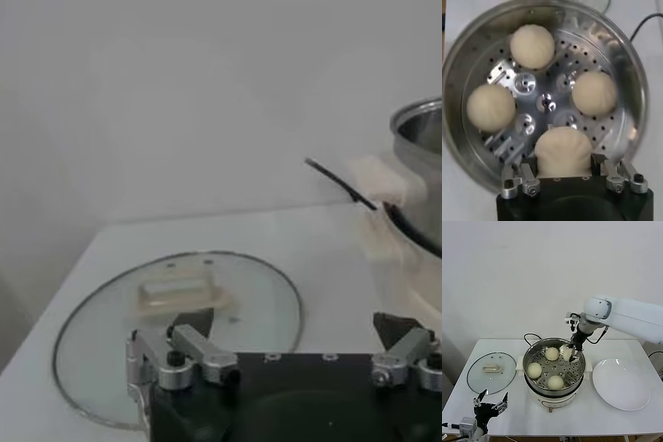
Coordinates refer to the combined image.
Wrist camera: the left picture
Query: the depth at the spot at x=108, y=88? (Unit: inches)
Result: 23.6
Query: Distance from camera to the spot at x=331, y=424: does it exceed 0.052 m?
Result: Yes.
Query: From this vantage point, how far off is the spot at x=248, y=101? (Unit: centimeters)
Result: 59.0
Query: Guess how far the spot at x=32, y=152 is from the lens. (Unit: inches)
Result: 25.7
